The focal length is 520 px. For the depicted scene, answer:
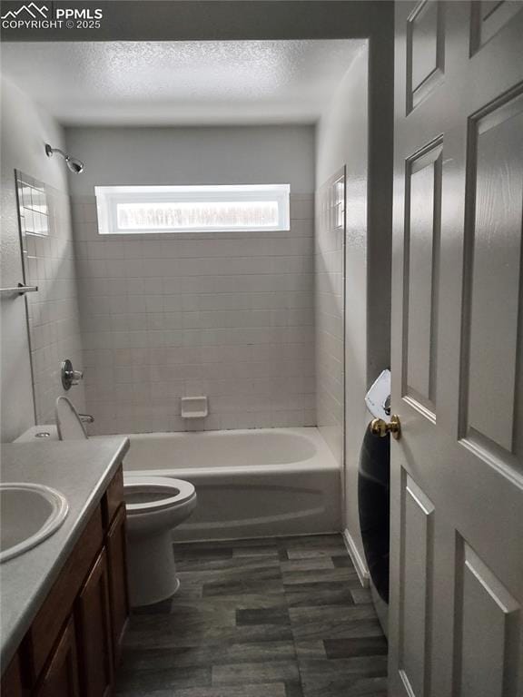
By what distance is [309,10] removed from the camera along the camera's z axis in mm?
2062

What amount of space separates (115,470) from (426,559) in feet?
3.46

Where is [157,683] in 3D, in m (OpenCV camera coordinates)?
(-0.37, 1.19, 1.84)

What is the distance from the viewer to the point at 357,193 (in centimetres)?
233

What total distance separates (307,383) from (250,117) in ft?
5.67

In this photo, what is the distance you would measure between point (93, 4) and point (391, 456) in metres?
1.99

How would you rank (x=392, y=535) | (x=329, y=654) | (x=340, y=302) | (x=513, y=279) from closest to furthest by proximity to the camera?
(x=513, y=279), (x=392, y=535), (x=329, y=654), (x=340, y=302)

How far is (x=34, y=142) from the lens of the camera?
8.66 feet

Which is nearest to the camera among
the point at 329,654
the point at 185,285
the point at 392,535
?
the point at 392,535

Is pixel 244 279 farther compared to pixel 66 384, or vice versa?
pixel 244 279

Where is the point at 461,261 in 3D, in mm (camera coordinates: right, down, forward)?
(379, -164, 980)

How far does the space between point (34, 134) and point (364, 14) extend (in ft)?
5.56

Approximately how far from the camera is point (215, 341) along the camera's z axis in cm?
347

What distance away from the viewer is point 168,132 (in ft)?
10.6

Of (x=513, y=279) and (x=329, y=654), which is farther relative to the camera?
(x=329, y=654)

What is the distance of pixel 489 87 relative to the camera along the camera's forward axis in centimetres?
87

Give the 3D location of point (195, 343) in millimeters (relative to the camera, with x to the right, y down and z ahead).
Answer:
(-441, -33, 3471)

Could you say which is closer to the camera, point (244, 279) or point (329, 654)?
point (329, 654)

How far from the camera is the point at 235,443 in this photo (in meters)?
3.45

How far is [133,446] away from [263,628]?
161 centimetres

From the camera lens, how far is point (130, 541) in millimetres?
2258

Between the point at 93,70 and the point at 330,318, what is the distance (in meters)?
1.72

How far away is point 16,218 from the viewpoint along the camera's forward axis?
2.39 metres
